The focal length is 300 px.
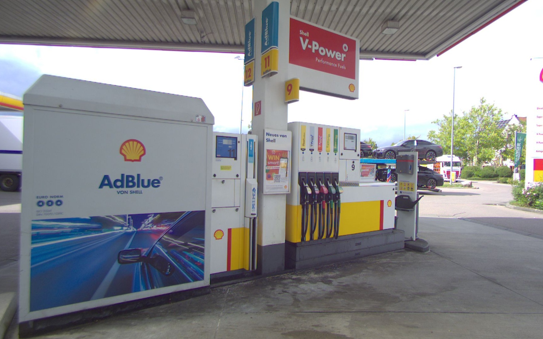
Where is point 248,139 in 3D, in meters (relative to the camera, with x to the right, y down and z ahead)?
(-0.30, -0.39, 4.06)

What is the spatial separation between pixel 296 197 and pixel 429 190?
21.0 metres

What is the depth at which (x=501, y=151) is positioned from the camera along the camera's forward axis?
207 ft

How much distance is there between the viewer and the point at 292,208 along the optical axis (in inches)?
175

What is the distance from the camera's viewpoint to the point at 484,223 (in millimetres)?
9105

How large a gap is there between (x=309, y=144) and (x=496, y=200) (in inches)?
681

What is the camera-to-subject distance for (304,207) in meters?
4.43

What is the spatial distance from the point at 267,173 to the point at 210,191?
2.81 feet

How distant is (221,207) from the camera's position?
3838 millimetres

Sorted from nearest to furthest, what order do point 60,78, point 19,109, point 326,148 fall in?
point 19,109, point 60,78, point 326,148

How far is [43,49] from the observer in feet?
8.58

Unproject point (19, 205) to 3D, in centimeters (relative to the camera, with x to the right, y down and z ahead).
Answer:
(-221, 30, 270)

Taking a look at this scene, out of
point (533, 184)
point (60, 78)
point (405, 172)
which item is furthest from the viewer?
point (533, 184)

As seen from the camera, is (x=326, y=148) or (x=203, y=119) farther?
(x=326, y=148)

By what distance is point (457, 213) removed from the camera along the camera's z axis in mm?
11040

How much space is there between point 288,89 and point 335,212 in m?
1.97

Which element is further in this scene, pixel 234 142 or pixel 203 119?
pixel 234 142

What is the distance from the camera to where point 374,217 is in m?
5.37

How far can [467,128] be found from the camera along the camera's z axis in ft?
198

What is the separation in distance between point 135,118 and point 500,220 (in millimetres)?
11055

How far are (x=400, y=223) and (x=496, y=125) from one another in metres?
71.3

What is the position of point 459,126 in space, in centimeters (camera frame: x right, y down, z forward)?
(4433, -969, 7020)

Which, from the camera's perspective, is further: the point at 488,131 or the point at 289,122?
the point at 488,131
